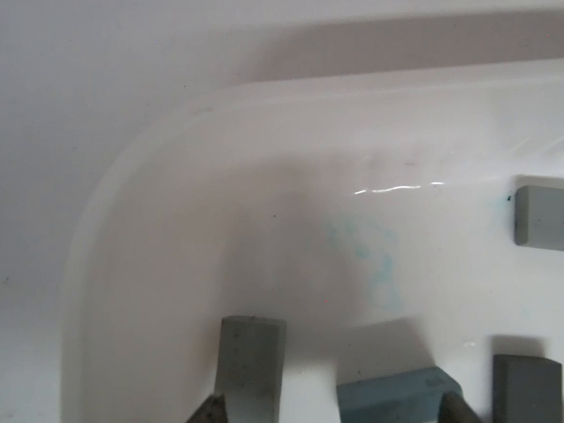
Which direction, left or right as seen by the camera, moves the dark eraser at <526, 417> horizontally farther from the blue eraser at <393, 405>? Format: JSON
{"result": "right"}
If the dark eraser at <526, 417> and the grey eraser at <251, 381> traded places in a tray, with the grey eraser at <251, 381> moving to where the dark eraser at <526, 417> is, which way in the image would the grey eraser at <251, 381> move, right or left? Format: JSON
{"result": "right"}
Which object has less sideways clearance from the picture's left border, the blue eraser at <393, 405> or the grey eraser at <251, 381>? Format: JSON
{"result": "the grey eraser"}
